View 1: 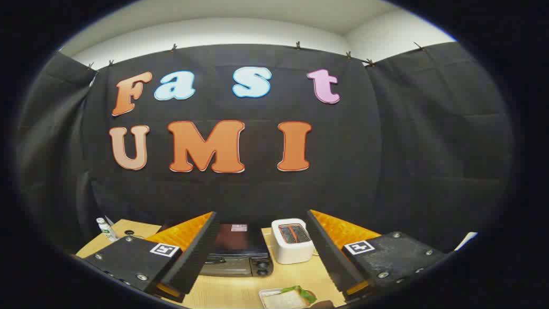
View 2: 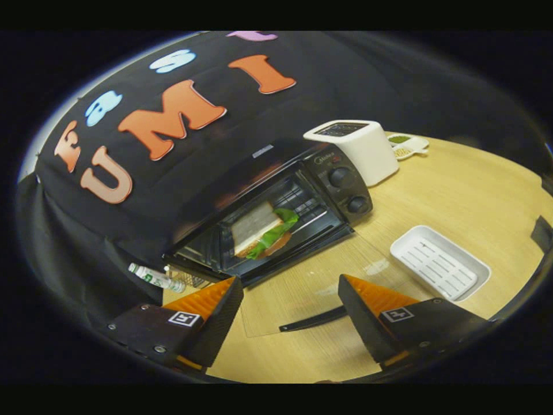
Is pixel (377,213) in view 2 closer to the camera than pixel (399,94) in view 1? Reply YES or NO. YES.
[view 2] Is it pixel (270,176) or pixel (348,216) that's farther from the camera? Pixel (348,216).
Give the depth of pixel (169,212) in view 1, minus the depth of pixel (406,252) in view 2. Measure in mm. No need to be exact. 547 millimetres.
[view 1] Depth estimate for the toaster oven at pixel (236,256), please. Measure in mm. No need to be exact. 391 millimetres.
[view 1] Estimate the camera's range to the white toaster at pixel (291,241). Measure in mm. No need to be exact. 509 millimetres.
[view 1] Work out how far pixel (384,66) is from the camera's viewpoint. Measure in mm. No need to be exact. 923 millimetres.
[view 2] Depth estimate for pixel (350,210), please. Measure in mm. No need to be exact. 305 millimetres.
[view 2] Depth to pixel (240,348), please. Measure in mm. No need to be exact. 266 millimetres.
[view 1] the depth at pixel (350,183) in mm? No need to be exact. 961 millimetres.
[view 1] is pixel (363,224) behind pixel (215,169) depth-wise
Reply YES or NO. YES.
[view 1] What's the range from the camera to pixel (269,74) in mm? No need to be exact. 865 millimetres.
